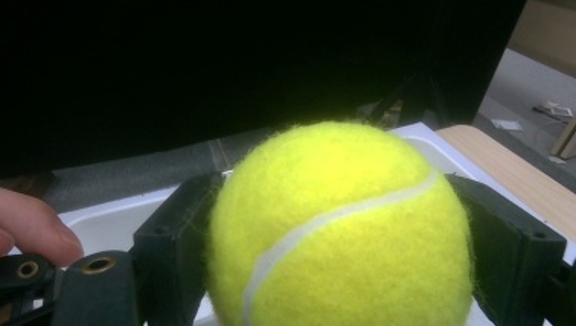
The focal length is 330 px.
(1) From the camera's point of view, is the surface at (360, 63) more than 1.7 m away? Answer yes or no.
Solution: no
(2) From the camera's point of view, is the surface at (570, 32) more than 0.6 m away? Answer yes or no.
Solution: yes
(3) From the camera's point of view, is the surface at (467, 15) more than 0.9 m away? Answer yes or no.
Solution: yes
(4) From the camera's point of view, is the surface at (168, 131) more than 2.8 m away? Answer yes or no.
Solution: no
(5) From the camera's point of view, is the surface at (102, 201) more than 2.9 m away? Answer yes or no.
Solution: no
